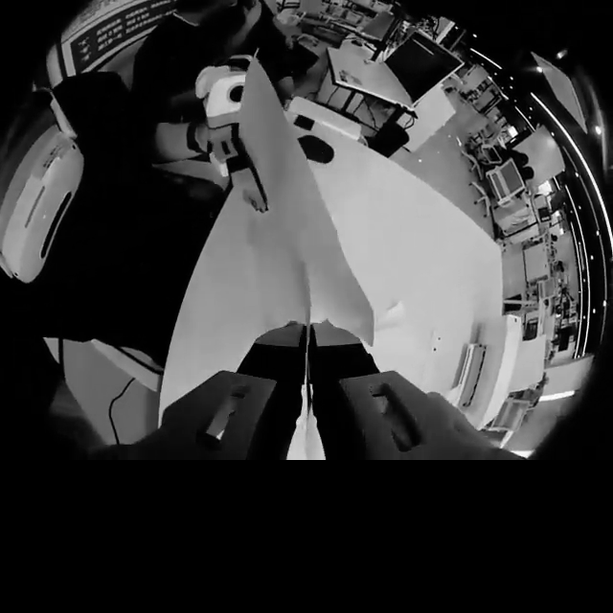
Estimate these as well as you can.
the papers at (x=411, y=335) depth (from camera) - 0.386 m
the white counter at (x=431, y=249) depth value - 0.488 m
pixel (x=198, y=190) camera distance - 0.435 m
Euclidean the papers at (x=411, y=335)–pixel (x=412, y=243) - 0.232 m
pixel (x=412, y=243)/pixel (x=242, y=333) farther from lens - Pixel (x=412, y=243)
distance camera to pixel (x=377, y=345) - 0.357 m
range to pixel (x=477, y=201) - 2.181 m
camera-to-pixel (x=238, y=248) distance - 0.344 m
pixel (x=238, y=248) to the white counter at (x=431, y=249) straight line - 0.494 m
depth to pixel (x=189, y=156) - 0.318 m
